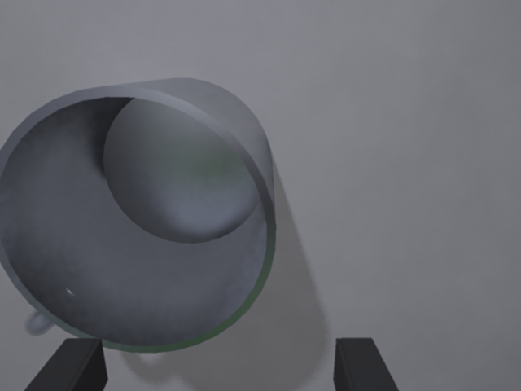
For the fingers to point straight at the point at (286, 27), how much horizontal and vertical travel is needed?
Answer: Right: 0.8 in, then up: 3.2 in.
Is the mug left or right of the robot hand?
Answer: Left.
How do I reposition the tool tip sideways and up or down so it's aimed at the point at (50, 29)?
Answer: Left: 3.6 in, then up: 3.1 in.
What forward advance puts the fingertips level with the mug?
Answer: Approx. 4.8 in.
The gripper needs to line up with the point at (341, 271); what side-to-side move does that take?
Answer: Right: 2.2 in.
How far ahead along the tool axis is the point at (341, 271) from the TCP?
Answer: Approx. 4.9 in.
